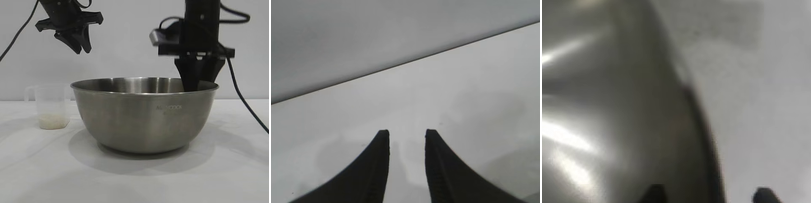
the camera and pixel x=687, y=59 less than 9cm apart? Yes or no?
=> No
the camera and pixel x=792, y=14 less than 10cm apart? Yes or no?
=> No
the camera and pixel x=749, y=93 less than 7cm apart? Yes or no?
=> No
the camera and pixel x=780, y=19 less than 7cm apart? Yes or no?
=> No
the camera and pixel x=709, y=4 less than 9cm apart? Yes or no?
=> No
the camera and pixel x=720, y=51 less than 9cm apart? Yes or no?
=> No
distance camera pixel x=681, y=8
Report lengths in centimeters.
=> Around 15.2cm
